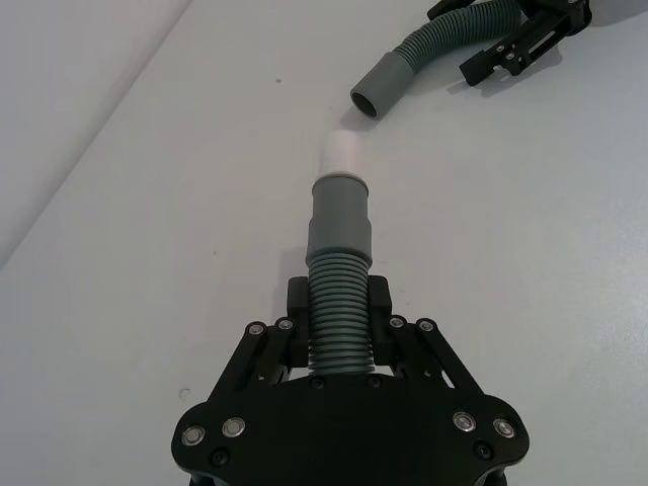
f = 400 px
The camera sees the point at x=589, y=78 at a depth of 0.269 meters.
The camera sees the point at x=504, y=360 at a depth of 0.189 meters.
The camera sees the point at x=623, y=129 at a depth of 0.243 meters.
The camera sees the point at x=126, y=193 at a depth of 0.273 meters.
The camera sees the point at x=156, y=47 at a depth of 0.378 meters.
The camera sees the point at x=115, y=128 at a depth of 0.311 meters.
